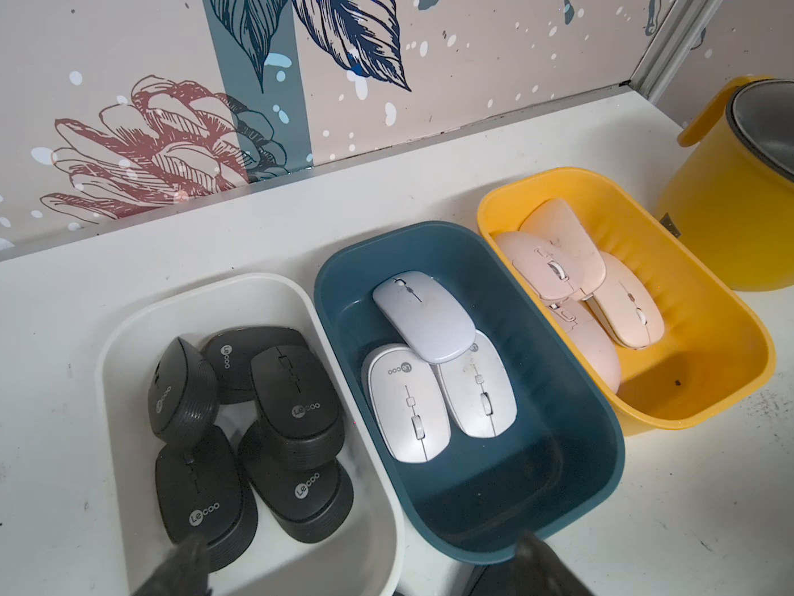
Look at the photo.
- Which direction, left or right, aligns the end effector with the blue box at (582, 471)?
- It's right for the blue box at (582, 471).
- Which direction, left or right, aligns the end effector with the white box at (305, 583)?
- It's left for the white box at (305, 583).
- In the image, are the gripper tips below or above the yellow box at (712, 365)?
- The gripper tips appear below the yellow box at (712, 365) in the image.
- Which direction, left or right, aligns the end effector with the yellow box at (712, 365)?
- It's right for the yellow box at (712, 365).
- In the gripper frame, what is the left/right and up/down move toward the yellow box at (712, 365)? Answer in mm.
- Go 318 mm to the right and 91 mm down.
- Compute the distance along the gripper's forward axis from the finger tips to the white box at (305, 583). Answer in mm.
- 102 mm from the fingertips.
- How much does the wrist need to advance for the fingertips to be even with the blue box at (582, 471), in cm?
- About 15 cm along the axis.
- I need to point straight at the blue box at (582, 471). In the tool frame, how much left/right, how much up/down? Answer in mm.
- The sideways and vertical offset from the gripper's axis to the blue box at (582, 471) is 167 mm to the right and 127 mm down.
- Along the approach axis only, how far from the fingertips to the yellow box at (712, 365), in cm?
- Roughly 23 cm.
